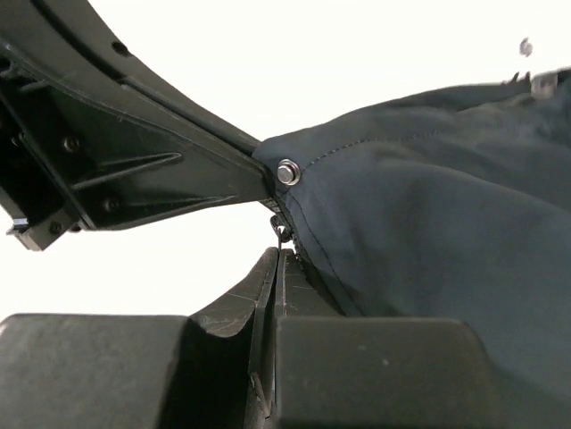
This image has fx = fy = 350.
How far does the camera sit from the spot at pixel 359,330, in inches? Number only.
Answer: 1.3
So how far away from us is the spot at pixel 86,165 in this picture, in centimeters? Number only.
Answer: 14.8
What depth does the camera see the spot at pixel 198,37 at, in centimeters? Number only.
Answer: 58.9
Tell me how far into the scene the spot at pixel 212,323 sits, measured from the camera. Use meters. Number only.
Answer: 0.072
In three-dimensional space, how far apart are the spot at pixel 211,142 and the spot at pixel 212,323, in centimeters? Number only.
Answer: 8.1
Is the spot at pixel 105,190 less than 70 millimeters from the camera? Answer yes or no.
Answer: No.
